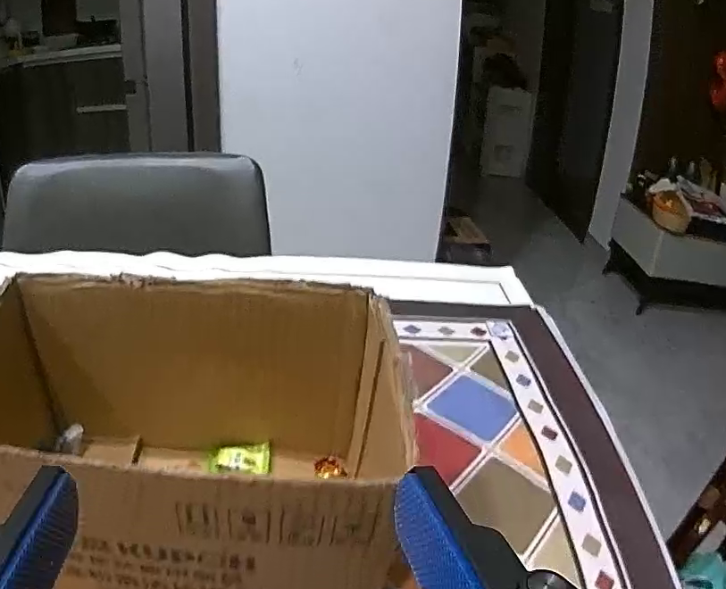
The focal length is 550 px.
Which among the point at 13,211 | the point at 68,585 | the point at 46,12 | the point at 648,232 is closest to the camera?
the point at 68,585

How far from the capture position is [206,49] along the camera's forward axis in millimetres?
1206

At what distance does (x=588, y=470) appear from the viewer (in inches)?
16.17

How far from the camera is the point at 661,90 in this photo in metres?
2.059

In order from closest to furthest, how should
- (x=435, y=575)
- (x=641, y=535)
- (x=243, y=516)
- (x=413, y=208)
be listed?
(x=435, y=575), (x=243, y=516), (x=641, y=535), (x=413, y=208)

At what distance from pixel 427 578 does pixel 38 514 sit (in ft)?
0.248

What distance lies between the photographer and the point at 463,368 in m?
0.520

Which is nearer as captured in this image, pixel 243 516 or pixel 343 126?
pixel 243 516

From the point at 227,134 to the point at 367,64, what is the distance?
39.4 cm

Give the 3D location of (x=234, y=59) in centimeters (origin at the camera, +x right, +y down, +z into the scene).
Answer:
(-28.8, -57.6, 122.9)

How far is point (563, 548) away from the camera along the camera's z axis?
0.346m

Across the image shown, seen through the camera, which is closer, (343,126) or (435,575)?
(435,575)

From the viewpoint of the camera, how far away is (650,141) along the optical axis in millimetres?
2173

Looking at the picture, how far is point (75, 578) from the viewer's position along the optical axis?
0.234 meters

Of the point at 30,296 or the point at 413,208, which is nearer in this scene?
the point at 30,296

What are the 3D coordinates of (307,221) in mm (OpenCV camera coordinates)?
(-145, -195, 1466)

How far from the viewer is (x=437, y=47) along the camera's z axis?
126.5 centimetres

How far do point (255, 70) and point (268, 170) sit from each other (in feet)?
0.867

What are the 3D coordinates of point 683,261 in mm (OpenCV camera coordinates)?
(1362, -152, 2030)

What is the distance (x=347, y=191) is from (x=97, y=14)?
2.754m

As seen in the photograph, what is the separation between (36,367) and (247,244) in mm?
394

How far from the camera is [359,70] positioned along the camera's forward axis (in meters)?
1.279

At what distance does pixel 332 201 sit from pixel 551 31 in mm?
2367
